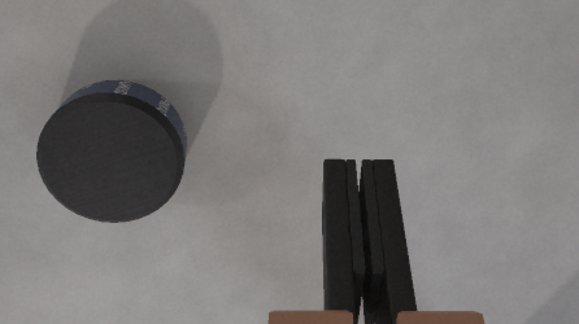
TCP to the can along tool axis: 13 cm.
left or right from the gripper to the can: Left.
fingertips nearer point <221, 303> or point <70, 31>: Point <70, 31>.
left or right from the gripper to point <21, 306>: Left.
